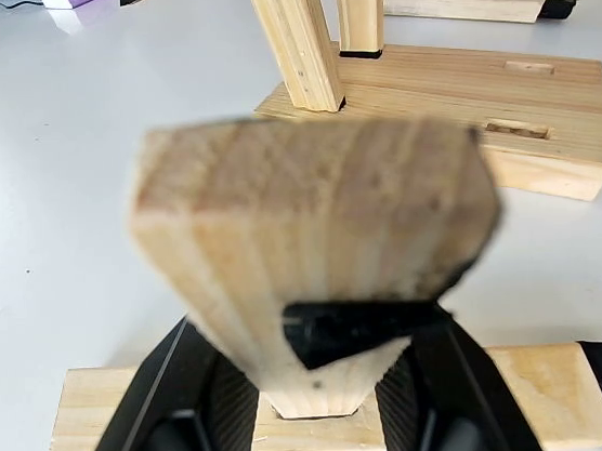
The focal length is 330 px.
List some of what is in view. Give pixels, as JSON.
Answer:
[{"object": "short crossbar", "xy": [310, 244]}]

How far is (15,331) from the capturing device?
171mm

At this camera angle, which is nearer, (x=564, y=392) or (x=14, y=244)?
(x=564, y=392)

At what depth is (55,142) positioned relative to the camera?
296mm

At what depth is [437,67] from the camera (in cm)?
26.6

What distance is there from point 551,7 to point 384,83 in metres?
0.237

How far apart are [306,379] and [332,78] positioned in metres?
0.217

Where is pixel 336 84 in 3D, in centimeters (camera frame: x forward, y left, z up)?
(23.8, -2.5, 9.9)

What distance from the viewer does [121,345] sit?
15.8cm

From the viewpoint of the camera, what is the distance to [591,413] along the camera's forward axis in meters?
0.112

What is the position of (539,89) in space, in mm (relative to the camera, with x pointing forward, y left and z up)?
(229, -164, 93)

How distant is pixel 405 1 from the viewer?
0.392 meters

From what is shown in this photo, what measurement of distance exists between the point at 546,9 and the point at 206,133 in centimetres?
45.7

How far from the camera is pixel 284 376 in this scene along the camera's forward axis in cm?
6.3

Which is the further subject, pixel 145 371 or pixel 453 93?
pixel 453 93

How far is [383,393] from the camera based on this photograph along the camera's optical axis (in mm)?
77

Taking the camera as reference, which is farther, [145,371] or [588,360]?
[588,360]

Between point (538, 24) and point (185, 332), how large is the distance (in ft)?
1.478
